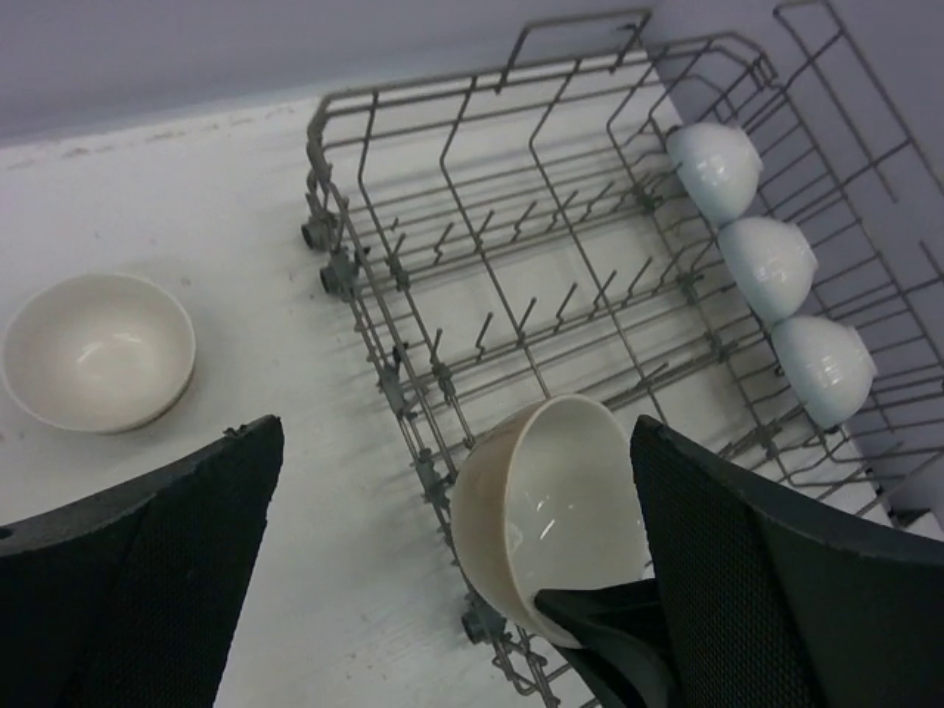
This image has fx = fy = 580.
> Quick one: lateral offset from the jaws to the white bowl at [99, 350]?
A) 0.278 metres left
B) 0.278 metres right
A
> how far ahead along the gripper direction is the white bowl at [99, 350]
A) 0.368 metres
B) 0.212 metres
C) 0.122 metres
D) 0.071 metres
B
